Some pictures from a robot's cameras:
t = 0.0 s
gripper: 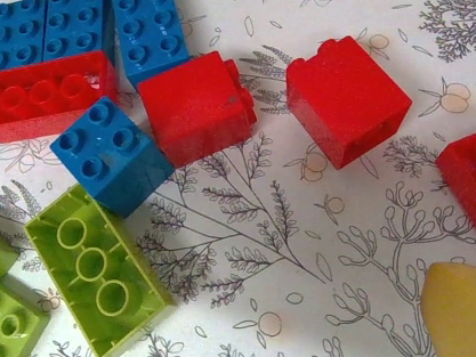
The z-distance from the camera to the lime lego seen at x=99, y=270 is 18.3 cm.
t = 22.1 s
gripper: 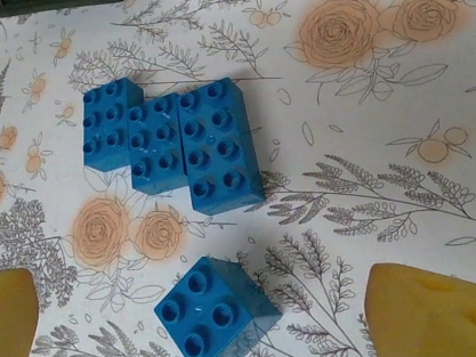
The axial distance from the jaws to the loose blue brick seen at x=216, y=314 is 5.4 cm.
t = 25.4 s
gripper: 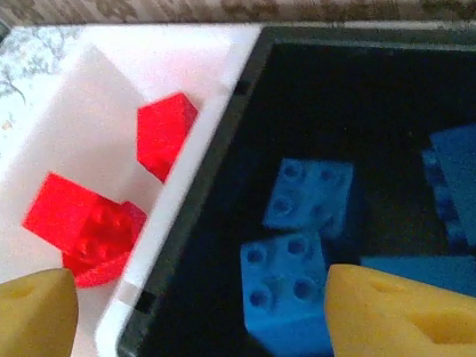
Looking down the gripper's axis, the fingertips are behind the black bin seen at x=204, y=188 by 6.9 cm.
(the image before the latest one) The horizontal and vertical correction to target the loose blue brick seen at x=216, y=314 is 0.7 cm right and 6.9 cm down.
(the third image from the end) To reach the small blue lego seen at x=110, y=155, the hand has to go left.
